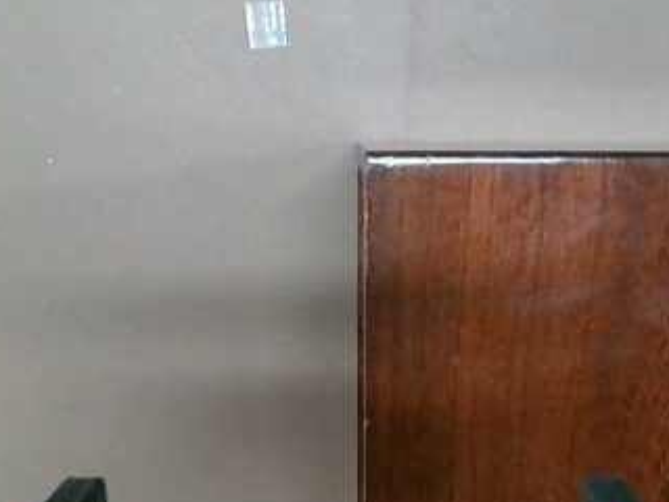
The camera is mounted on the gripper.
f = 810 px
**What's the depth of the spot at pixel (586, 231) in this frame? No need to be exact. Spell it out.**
thirteen inches

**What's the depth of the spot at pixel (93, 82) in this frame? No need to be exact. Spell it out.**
twenty-one inches

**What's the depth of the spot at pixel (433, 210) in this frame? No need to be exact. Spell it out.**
thirteen inches

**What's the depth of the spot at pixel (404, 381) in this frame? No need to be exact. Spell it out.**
thirteen inches

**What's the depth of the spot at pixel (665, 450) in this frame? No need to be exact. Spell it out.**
thirteen inches

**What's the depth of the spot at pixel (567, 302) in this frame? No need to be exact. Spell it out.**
thirteen inches

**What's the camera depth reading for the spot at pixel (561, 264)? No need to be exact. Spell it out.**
thirteen inches

